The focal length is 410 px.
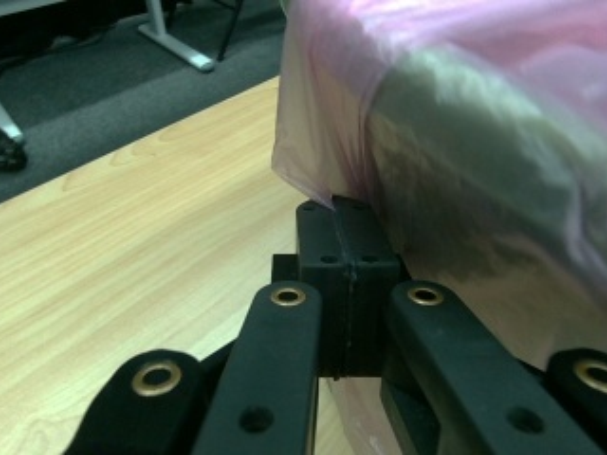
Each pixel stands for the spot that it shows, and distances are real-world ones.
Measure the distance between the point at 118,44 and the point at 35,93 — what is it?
0.457 m

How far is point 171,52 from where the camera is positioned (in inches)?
69.02

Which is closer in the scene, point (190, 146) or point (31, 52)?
point (190, 146)

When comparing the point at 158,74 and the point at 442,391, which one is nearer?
the point at 442,391

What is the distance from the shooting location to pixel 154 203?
305 mm

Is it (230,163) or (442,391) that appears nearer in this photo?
(442,391)

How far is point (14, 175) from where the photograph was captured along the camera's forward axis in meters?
1.196

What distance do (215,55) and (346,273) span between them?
1851 millimetres

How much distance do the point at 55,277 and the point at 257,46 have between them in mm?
1789

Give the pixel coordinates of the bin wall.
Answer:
(503,200)

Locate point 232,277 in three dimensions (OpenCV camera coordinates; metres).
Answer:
(-0.046, 0.033, 0.265)

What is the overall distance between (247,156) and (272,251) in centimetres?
10.5

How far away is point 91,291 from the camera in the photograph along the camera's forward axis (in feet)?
0.828

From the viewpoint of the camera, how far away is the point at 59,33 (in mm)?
1696

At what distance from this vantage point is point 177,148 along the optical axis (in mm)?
350

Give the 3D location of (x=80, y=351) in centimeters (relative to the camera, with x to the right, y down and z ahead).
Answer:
(-12.5, 7.0, 22.6)

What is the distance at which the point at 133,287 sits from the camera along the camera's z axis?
256mm

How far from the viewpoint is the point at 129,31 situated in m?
1.862
